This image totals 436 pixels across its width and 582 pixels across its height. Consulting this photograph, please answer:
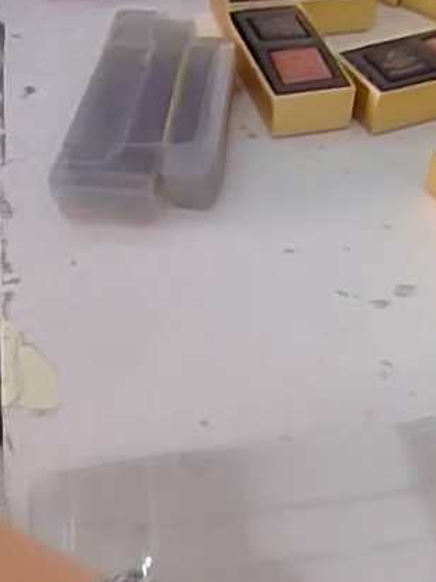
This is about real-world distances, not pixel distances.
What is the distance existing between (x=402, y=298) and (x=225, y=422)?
0.406ft

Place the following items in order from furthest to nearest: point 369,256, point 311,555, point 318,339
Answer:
point 369,256, point 318,339, point 311,555

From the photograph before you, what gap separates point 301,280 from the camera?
43.5 cm

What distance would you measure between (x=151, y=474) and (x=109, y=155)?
0.19 m

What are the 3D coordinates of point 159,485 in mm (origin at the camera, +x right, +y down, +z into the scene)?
(-25, 82, 340)

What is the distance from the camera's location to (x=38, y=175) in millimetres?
486

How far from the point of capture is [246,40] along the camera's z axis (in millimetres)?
548

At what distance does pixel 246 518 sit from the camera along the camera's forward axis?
330 millimetres

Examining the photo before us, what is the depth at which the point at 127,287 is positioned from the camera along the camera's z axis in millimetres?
423

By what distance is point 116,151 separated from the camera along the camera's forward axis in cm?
46.2

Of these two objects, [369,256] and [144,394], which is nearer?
[144,394]

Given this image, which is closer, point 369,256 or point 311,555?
point 311,555

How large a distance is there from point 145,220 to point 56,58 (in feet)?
0.61

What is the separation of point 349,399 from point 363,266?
0.09m

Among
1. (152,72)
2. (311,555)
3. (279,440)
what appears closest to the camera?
(311,555)

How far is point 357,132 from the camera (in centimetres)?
52.4

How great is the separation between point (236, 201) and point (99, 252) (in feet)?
0.29

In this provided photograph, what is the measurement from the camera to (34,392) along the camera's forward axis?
37.6 cm

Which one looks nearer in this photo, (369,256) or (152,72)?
(369,256)

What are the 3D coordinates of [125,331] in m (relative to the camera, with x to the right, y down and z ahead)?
(-0.046, 0.020, 0.403)

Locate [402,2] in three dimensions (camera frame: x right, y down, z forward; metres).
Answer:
(0.145, -0.226, 0.634)

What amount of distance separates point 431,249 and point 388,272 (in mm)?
31

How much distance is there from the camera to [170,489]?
339mm
